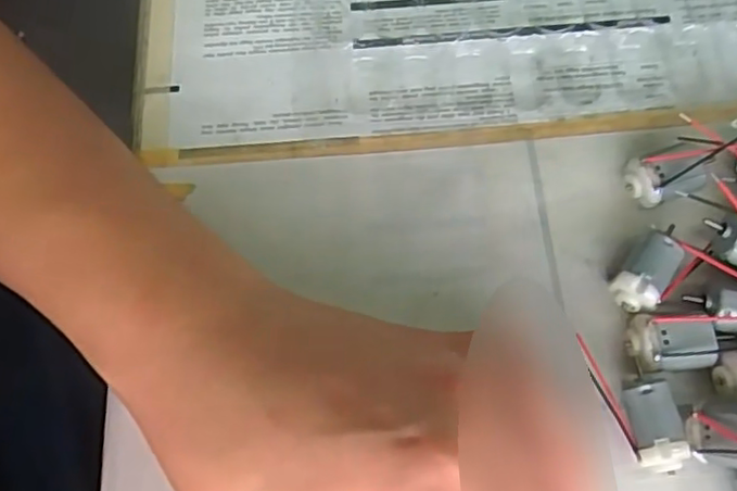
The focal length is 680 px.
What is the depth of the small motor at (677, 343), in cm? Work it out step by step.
Edge pixels: (625, 344), (718, 344)
Physical size: about 3.2 cm
Apparent size = 718 - 625 = 93 px
Depth = focal length * physical size / apparent size = 680 * 3.2 / 93 = 23.4 cm
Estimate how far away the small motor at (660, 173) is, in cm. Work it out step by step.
Edge pixels: (622, 181), (707, 152)
Physical size: about 3.4 cm
Apparent size = sqrt((707 - 622)^2 + (181 - 152)^2) = 90 px
Depth = focal length * physical size / apparent size = 680 * 3.4 / 90 = 25.7 cm
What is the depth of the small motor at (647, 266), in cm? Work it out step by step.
Edge pixels: (672, 237), (623, 309)
Physical size: about 3.1 cm
Apparent size = sqrt((672 - 623)^2 + (309 - 237)^2) = 87 px
Depth = focal length * physical size / apparent size = 680 * 3.1 / 87 = 24.2 cm
